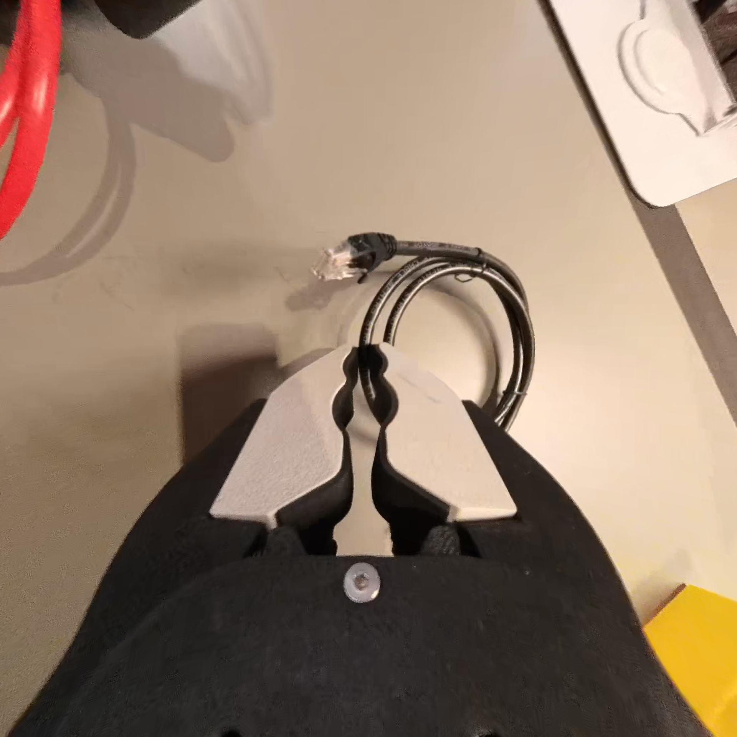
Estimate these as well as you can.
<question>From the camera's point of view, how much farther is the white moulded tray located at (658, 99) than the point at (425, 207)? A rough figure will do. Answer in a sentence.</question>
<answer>Subtracting the depth of the point at (425, 207) from that of the white moulded tray located at (658, 99) gives 6 cm.</answer>
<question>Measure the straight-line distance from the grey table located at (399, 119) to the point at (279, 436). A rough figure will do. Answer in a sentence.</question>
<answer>The grey table located at (399, 119) and the point at (279, 436) sit about 23 cm from each other.</answer>
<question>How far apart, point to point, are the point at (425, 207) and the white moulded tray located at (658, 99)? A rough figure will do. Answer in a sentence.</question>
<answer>Going straight from the point at (425, 207) to the white moulded tray located at (658, 99) covers 25 cm.</answer>
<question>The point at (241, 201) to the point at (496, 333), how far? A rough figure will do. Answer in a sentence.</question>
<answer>The straight-line distance between the point at (241, 201) and the point at (496, 333) is 18 cm.</answer>
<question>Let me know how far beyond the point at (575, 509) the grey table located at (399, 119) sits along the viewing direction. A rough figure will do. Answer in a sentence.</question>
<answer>The depth gap between the point at (575, 509) and the farther grey table located at (399, 119) is 14 cm.</answer>
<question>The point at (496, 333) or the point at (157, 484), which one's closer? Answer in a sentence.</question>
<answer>Comparing how far the point at (157, 484) and the point at (496, 333) are from the camera, the nearer is the point at (157, 484).</answer>
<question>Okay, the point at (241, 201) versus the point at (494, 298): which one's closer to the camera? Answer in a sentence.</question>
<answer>Of the point at (494, 298) and the point at (241, 201), the one nearer the lens is the point at (241, 201).</answer>
